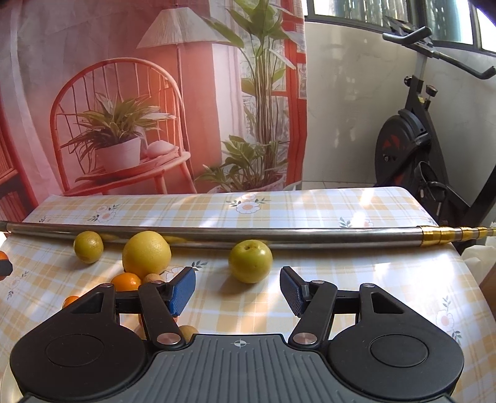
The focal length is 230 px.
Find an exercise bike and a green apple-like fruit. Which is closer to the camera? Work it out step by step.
Exercise bike: pixel (409, 154), depth ≈ 75.1 cm
Green apple-like fruit: pixel (250, 259), depth ≈ 23.2 cm
Depths: 23.2 < 75.1
Closer to the camera: green apple-like fruit
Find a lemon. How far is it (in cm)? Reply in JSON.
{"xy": [88, 245], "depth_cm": 26.9}
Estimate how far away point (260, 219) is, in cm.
34.5
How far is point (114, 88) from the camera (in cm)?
48.9
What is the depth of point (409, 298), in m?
0.20
